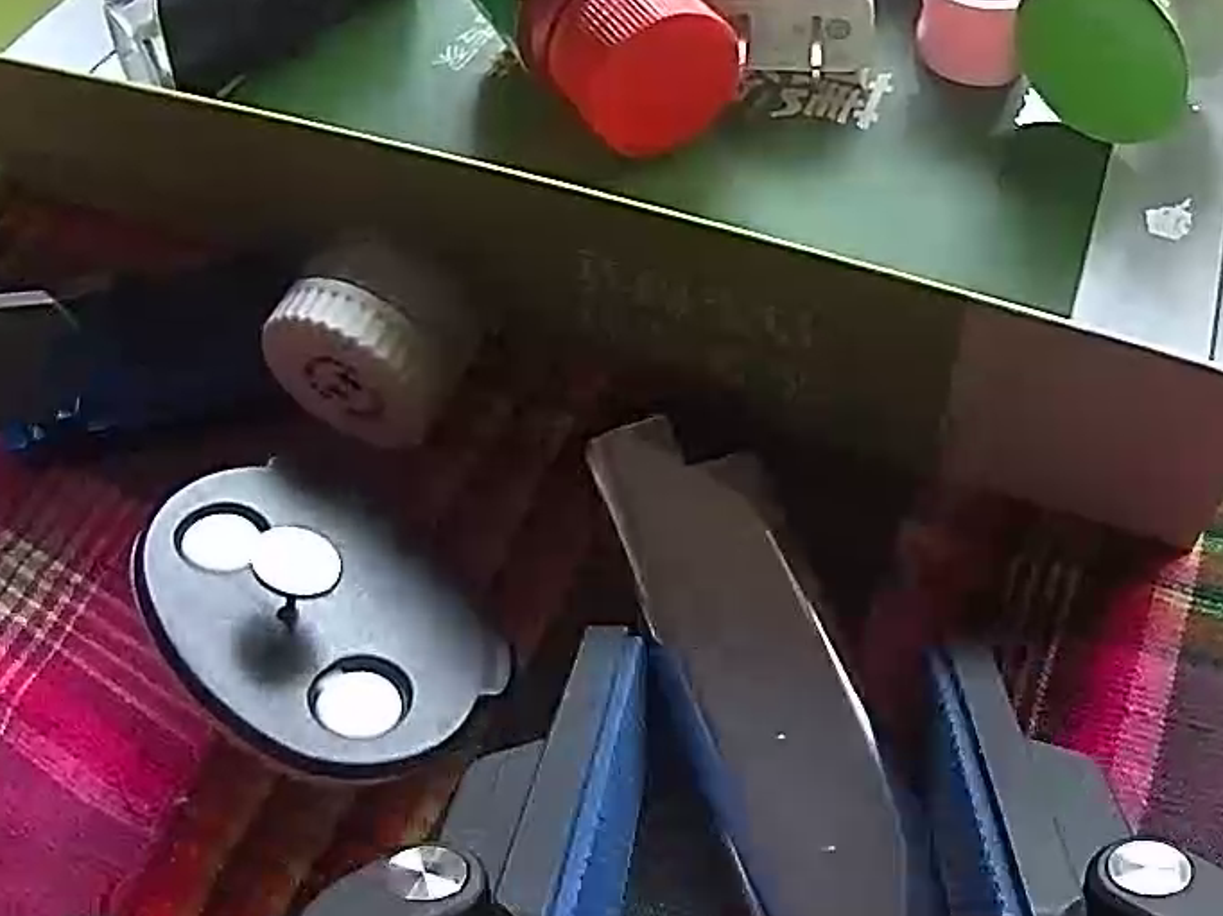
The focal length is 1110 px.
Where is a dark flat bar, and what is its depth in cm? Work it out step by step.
Location: (779, 708)
Edges: (678, 737), (845, 668)
Apparent span = √((845 - 678)² + (737 - 668)²) = 181 px
Physical span ≈ 2.0 cm
Distance from the camera = focal length × physical span / apparent span = 1110 × 2.0 / 181 = 12.3 cm
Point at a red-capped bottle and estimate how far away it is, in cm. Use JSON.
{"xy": [599, 9], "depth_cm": 16.6}
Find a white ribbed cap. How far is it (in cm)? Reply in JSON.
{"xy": [366, 341], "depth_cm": 13.1}
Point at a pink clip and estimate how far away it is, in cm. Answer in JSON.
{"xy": [967, 0], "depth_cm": 18.5}
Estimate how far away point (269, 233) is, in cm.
16.1
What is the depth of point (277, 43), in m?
0.199
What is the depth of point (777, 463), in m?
0.148
